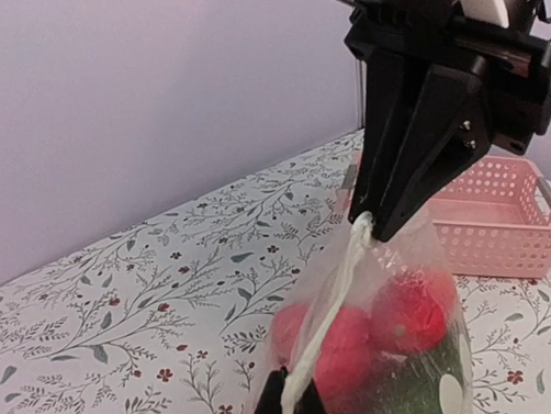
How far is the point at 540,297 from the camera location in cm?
36.3

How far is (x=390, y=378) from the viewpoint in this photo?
14.9cm

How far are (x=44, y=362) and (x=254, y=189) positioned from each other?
1.511 feet

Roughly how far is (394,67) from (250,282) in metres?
0.36

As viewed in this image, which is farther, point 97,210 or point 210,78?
point 210,78

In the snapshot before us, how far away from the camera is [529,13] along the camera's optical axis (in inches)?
5.27

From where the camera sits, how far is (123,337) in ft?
1.30

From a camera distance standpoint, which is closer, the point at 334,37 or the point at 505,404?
the point at 505,404

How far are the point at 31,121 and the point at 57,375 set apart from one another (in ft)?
1.17

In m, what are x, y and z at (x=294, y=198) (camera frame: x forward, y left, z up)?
(0.644, -0.033, 0.015)

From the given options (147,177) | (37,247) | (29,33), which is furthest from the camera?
(147,177)

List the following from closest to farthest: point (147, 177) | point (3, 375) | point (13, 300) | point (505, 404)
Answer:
point (505, 404) → point (3, 375) → point (13, 300) → point (147, 177)

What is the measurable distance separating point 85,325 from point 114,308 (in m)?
0.05

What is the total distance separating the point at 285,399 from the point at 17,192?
0.57 metres

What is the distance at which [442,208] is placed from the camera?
557 mm

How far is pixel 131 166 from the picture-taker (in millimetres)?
600

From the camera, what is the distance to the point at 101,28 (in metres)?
0.49

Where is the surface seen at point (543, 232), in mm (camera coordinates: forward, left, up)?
(349, -303, -31)

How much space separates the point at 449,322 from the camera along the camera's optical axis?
179 mm

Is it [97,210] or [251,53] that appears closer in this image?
[97,210]

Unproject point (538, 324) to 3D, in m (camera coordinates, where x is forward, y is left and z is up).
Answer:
(0.331, -0.289, -0.133)

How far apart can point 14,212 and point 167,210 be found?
279 mm

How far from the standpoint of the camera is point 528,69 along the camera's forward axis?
0.383ft
